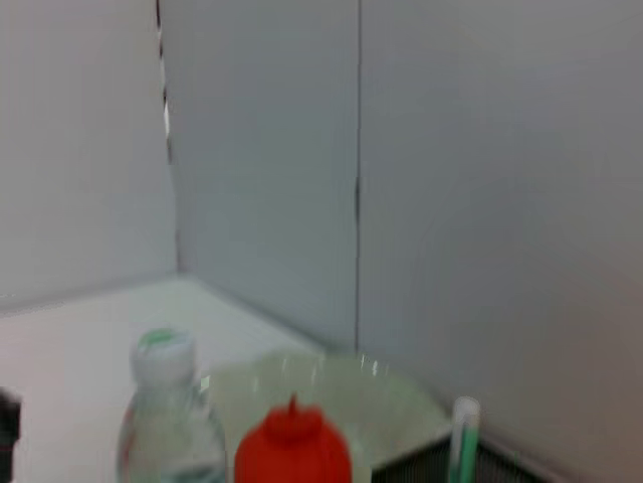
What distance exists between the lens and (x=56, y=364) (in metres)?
0.684

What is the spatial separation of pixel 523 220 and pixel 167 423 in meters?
0.308

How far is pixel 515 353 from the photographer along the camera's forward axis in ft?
1.673

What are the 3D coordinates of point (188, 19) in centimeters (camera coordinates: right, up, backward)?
(-18.4, 29.2, -80.5)

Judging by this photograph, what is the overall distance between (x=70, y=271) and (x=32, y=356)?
0.189m

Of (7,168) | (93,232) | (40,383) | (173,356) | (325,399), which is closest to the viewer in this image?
(173,356)

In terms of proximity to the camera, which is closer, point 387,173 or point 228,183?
point 387,173

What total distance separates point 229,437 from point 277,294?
27.3 centimetres

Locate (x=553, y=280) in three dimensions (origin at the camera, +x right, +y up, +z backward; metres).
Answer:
(0.173, -0.029, -0.471)

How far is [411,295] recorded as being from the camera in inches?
23.41

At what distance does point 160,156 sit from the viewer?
90.5 centimetres

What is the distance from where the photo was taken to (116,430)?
0.559 metres

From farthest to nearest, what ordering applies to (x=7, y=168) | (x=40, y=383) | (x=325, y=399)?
(x=7, y=168)
(x=40, y=383)
(x=325, y=399)

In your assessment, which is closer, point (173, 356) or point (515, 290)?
point (173, 356)

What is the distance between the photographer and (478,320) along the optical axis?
53.4 centimetres

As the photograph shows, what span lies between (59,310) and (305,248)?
37.7 cm

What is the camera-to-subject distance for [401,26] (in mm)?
540

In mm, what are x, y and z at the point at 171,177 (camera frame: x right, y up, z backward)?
(-238, 98, -923)

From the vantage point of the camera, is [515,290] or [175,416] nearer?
[175,416]

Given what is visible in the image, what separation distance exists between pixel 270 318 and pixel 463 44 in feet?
1.453

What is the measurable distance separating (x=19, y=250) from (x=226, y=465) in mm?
601

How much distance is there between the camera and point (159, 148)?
35.46 inches

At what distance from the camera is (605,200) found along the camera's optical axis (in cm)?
43.0
